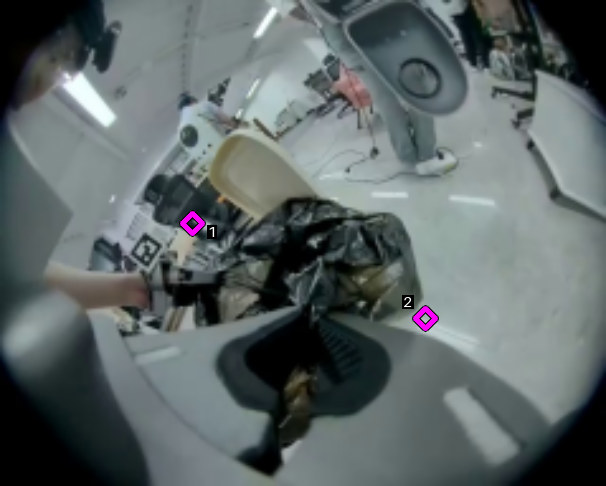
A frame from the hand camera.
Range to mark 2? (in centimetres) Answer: 36.7
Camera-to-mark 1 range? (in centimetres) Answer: 116.1
